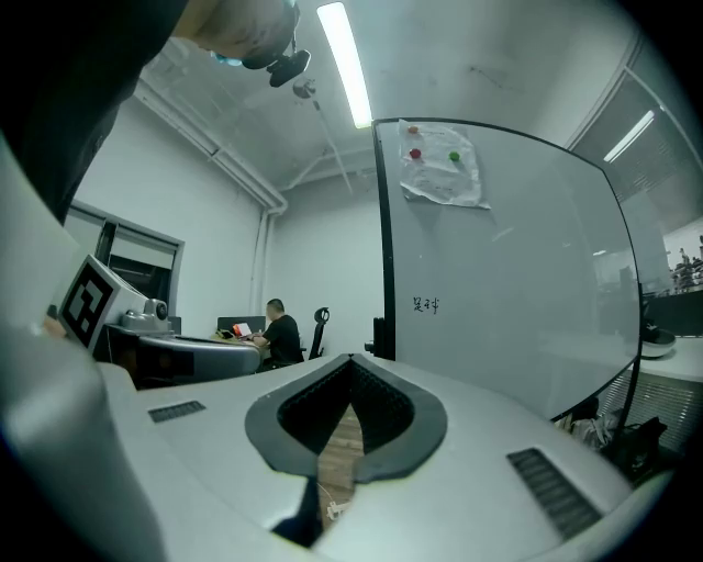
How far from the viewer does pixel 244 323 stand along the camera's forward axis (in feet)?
6.26

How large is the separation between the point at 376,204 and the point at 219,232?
88.76 inches

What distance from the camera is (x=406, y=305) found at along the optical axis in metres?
0.30

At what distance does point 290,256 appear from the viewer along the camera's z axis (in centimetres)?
253.2

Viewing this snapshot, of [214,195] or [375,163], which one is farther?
[375,163]

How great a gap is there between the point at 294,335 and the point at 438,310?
5.740 feet

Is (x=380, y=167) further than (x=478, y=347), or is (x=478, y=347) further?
(x=380, y=167)

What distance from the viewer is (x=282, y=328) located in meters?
1.65

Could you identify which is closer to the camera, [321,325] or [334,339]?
[321,325]

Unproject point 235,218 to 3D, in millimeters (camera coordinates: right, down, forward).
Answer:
(-1653, -846, 2018)

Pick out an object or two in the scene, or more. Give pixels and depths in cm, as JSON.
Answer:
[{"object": "whiteboard", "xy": [505, 276], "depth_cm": 27.1}]

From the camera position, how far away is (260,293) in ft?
7.95

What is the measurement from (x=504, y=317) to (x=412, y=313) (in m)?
0.20

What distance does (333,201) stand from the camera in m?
2.58

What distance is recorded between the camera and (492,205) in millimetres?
295

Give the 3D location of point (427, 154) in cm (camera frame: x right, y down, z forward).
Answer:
(19.2, -31.3, 33.9)

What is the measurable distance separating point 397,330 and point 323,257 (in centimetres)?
223.2

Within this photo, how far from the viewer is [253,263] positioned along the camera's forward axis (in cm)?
235.2
